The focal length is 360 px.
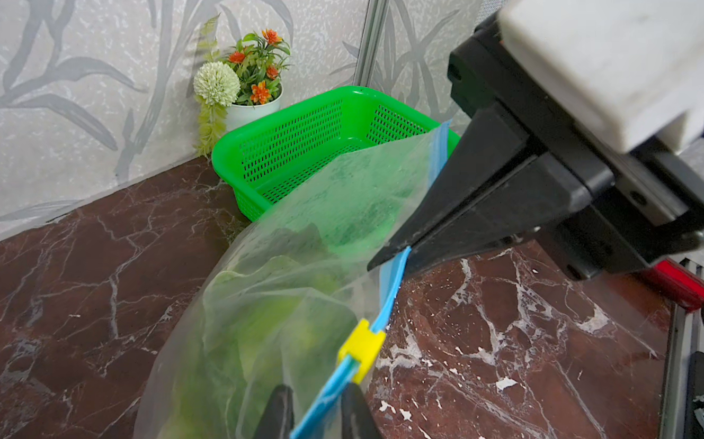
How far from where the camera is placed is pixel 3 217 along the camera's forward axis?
43.7 centimetres

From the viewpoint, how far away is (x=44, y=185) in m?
0.457

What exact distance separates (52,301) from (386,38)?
0.795 meters

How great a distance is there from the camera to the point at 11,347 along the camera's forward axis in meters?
0.345

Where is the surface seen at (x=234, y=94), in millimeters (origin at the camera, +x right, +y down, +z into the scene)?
(-174, -173, 503)

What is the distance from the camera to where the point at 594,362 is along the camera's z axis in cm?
49.3

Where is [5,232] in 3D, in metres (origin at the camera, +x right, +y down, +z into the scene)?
(-0.455, 0.016, 0.429)

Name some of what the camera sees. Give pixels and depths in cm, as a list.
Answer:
- yellow slider (362, 344): 10.7 cm

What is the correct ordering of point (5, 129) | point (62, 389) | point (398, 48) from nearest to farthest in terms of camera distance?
point (62, 389), point (5, 129), point (398, 48)

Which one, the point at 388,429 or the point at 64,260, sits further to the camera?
the point at 64,260

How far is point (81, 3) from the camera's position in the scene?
38.8 centimetres

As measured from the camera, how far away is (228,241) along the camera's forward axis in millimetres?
495

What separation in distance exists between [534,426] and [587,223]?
0.357 m

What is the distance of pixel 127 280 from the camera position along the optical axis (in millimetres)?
422

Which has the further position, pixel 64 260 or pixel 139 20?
pixel 139 20

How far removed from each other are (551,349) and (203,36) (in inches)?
25.66

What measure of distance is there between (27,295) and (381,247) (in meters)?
0.452

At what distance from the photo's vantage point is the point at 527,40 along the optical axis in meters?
0.067
